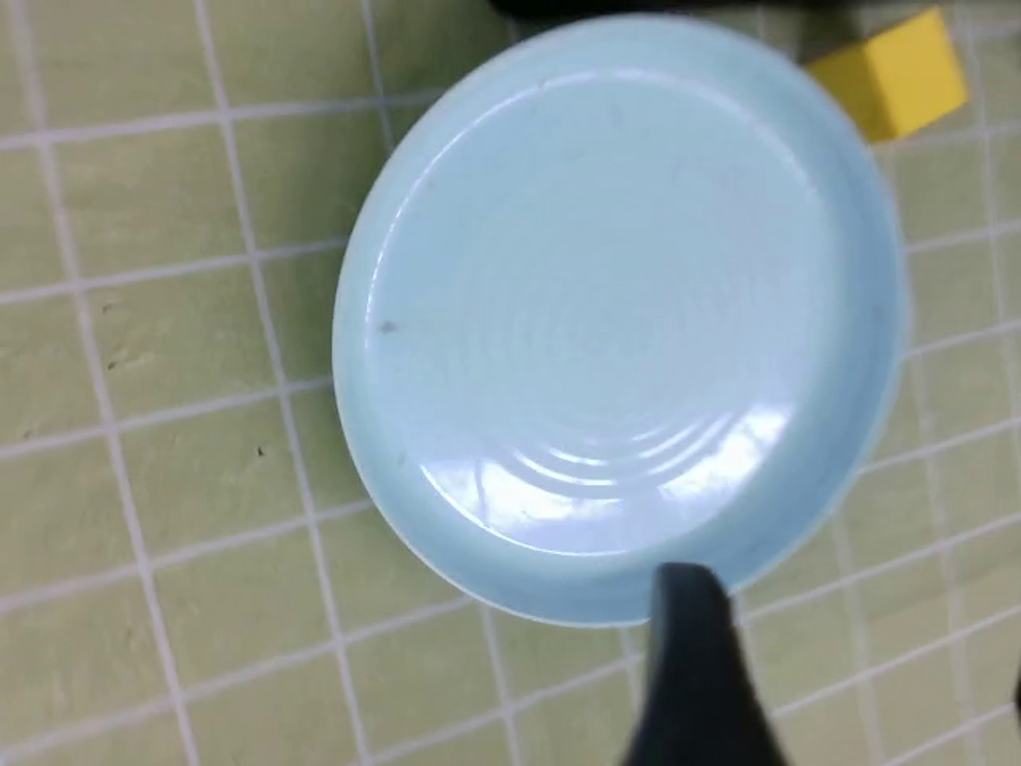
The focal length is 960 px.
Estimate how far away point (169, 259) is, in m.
0.284
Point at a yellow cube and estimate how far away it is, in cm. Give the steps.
Position in the image: (895, 80)
Endpoints: (873, 38), (914, 129)
Span in the image = sqrt((914 - 873)^2 + (129 - 38)^2) = 100 px
Actual span: about 3.4 cm
Distance = focal length * actual span / span in the image = 960 * 3.4 / 100 = 32.6 cm
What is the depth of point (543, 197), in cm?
31.2
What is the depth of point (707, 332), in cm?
33.8
